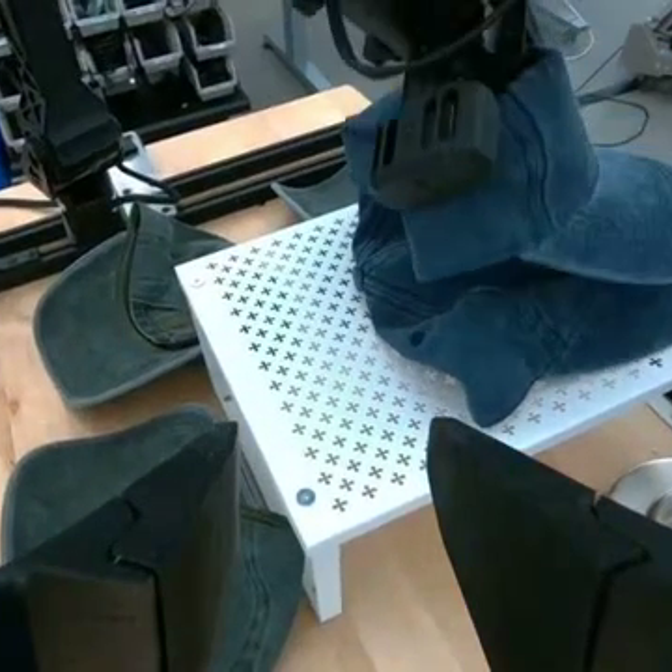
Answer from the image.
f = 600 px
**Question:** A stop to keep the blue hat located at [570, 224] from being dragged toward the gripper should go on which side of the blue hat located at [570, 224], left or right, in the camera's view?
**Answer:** left

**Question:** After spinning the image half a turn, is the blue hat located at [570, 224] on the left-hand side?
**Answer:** yes

